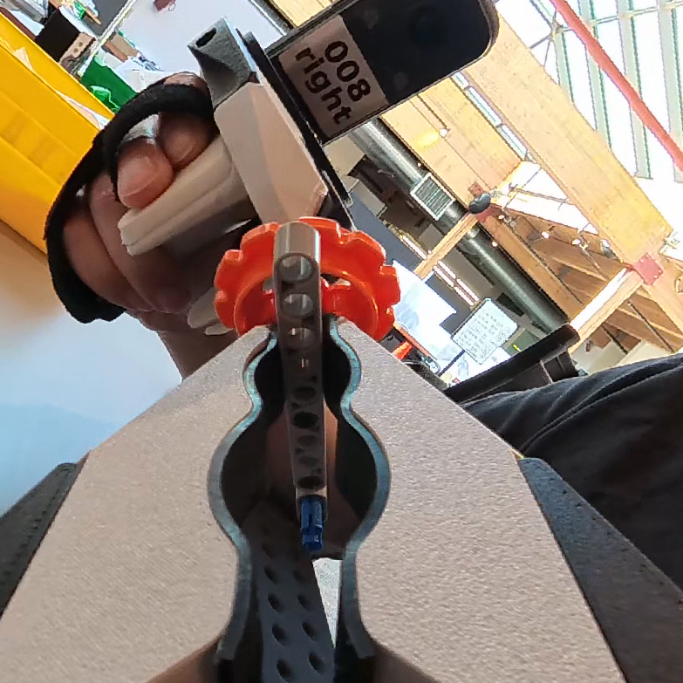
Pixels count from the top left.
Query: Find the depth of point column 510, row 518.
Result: 8.5cm
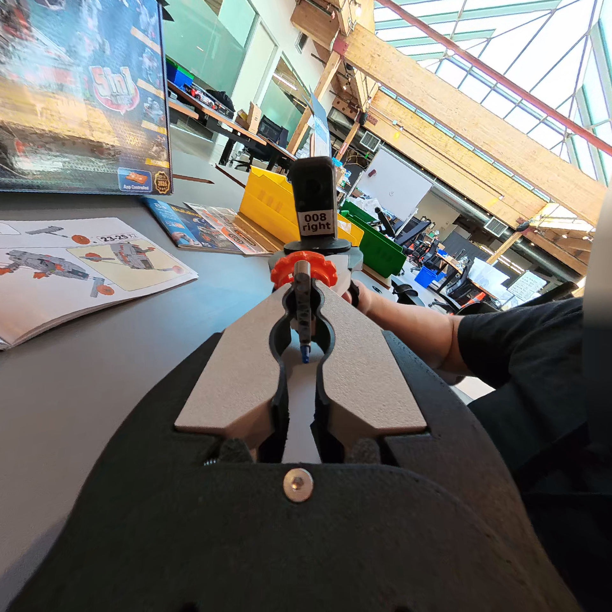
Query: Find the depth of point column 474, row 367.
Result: 39.2cm
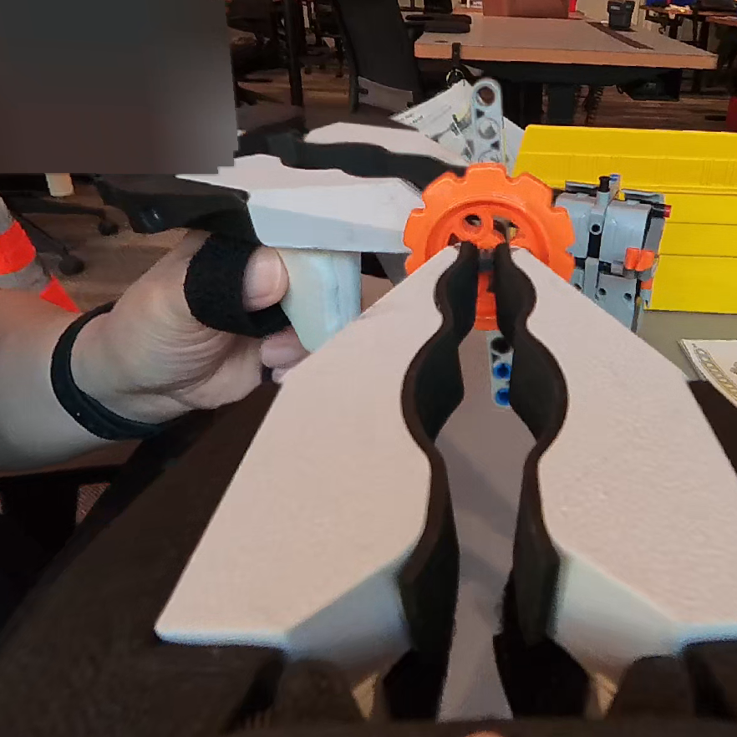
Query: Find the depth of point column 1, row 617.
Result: 31.3cm
